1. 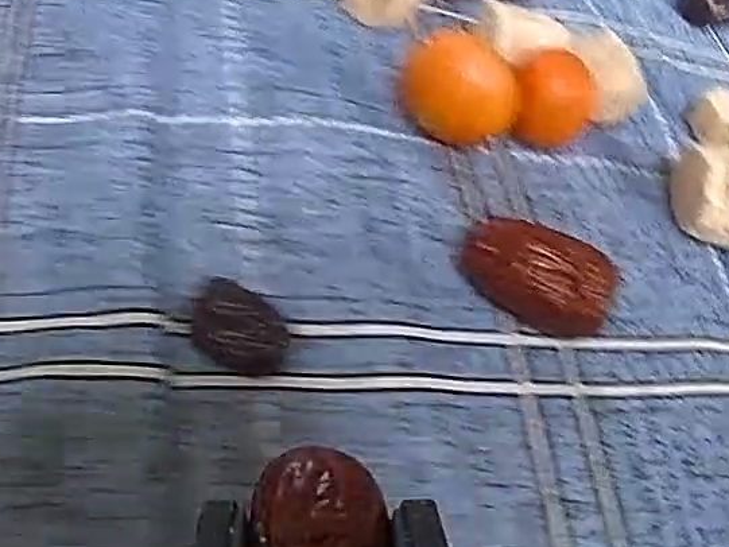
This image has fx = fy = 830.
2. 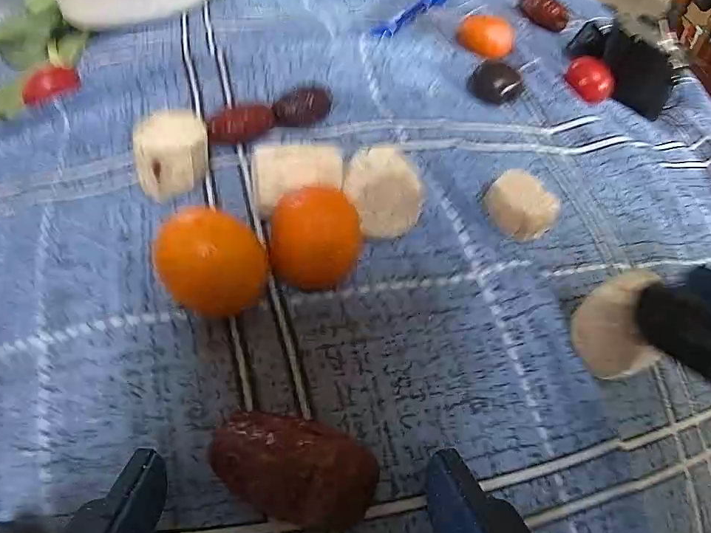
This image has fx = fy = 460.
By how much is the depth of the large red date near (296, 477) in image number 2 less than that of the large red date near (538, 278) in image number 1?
10.7 centimetres
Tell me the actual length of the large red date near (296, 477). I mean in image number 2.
about 4.4 centimetres
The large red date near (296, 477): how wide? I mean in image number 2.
about 2.7 centimetres
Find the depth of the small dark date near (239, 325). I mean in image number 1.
about 19.2 centimetres
